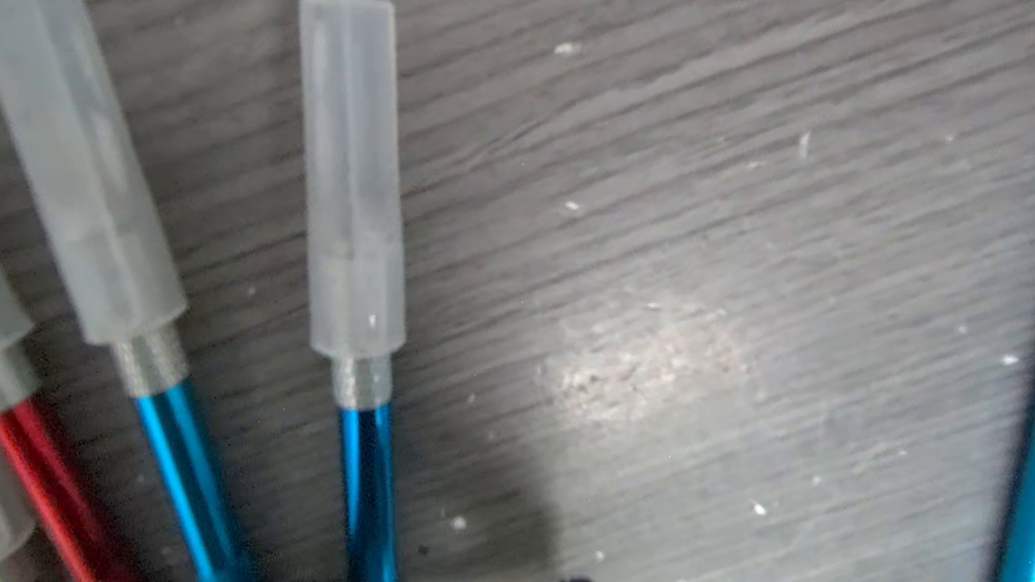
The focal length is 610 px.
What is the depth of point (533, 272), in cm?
8.6
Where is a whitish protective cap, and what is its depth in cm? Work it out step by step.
Position in the image: (29, 22)
Edges: (24, 166), (127, 129)
Apparent size = sqrt((127 - 24)**2 + (166 - 129)**2) = 109 px
Actual size ~ 1.2 cm
Distance = focal length * actual size / apparent size = 610 * 1.2 / 109 = 6.7 cm
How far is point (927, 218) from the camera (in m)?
0.089
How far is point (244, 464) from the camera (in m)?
0.092
